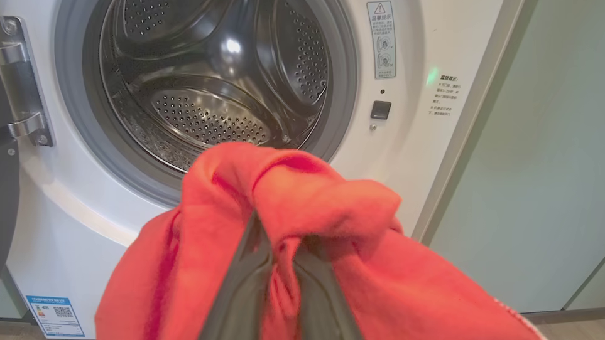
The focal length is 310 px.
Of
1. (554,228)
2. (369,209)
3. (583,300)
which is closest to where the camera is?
(369,209)

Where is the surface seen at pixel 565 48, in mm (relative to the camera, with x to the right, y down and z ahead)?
(302, -140, 358)

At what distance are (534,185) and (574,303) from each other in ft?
1.386

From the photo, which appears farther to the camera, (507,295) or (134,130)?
(507,295)

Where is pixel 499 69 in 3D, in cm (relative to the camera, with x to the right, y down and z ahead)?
(22.8, -11.7, 36.5)

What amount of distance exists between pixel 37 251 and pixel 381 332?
514 mm

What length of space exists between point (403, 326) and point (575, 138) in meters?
0.499

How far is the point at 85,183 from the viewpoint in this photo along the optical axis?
0.377 meters

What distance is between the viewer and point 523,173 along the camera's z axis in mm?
445

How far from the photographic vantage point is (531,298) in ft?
2.047

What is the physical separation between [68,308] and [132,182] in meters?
0.275

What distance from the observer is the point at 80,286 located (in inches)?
17.60

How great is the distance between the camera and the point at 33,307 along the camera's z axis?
460 mm

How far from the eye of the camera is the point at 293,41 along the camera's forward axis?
1.081 feet

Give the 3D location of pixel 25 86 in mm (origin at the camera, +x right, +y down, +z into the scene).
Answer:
(-288, -88, 304)

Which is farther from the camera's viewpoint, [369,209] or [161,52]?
[161,52]

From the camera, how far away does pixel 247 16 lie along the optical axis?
12.31 inches

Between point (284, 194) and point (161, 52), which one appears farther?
point (161, 52)

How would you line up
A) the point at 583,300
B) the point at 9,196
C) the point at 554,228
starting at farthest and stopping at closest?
1. the point at 583,300
2. the point at 554,228
3. the point at 9,196

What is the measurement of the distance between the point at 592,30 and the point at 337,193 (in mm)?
449

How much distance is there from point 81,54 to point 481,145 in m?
0.480

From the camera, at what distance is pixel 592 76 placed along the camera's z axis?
38.2cm

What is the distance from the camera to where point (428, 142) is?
38.8 centimetres
